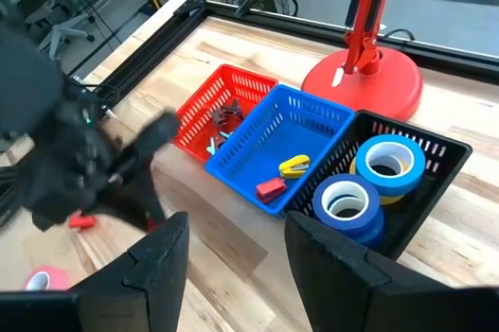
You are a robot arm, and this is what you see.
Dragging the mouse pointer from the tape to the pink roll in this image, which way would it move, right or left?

left

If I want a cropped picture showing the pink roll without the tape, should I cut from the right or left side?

right

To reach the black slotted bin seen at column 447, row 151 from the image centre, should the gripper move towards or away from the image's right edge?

towards

